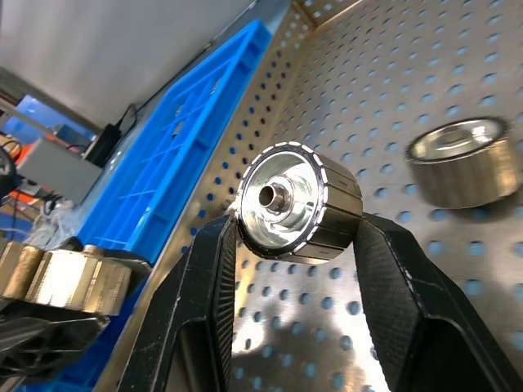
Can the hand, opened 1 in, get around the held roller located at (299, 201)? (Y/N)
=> N
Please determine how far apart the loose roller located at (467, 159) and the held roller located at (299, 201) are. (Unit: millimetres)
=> 62 mm
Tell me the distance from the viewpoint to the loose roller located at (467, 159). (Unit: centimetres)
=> 10.9 cm
